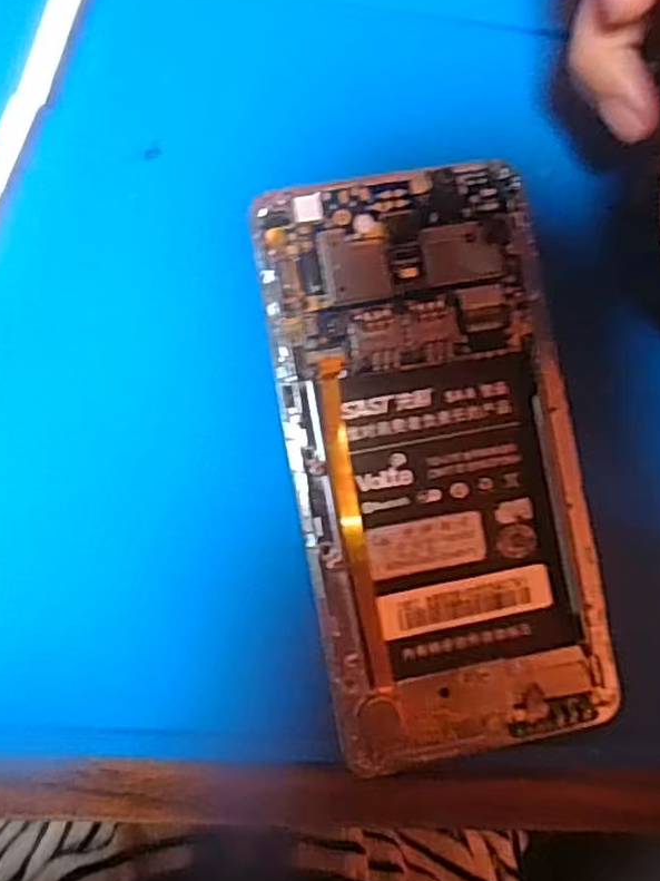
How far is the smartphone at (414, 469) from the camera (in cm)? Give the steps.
Edge pixels: (383, 174), (488, 753)
Real size parallel to the image plane: about 14.5 cm
Size in the image = sqrt((488 - 383)^2 + (753 - 174)^2) = 588 px
Focal length: about 760 px
Depth = focal length * real size / size in the image = 760 * 14.5 / 588 = 18.7 cm
